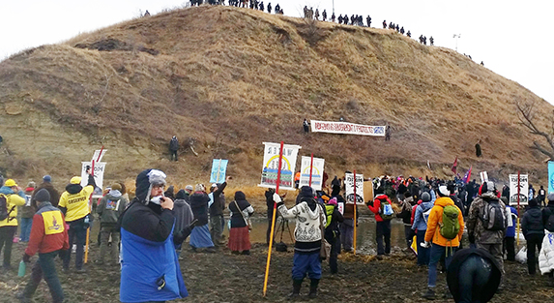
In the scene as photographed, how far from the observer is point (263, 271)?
12.3m

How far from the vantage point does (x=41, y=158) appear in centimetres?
3324

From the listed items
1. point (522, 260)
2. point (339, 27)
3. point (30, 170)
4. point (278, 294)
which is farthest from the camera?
point (339, 27)

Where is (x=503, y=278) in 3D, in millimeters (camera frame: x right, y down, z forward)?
(4469, 2501, 11052)

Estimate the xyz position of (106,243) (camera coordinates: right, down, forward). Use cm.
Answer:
(-380, 205, 1228)

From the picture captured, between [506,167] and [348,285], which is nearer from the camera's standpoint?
[348,285]

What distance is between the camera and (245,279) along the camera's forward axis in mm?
11325

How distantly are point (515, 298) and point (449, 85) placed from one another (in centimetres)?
5410

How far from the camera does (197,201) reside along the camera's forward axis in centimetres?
1462

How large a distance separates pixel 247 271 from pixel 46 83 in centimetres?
3190

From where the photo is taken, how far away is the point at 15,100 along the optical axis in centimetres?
3647

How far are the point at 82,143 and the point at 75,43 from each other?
23.0 meters

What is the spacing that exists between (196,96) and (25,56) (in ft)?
44.0

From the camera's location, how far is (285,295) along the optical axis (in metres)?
9.79

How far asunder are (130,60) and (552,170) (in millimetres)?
38462

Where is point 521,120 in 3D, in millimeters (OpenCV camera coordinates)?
(25846, -3281, 58810)

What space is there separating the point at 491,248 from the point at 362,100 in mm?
43843

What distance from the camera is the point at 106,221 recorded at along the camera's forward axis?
1186cm

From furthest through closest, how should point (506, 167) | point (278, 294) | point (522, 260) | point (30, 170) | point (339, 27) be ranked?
point (339, 27), point (506, 167), point (30, 170), point (522, 260), point (278, 294)

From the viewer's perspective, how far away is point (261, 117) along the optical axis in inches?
1780

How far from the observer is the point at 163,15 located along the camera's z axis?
197 ft

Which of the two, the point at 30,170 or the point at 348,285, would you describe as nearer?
the point at 348,285

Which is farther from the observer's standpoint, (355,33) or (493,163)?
(355,33)
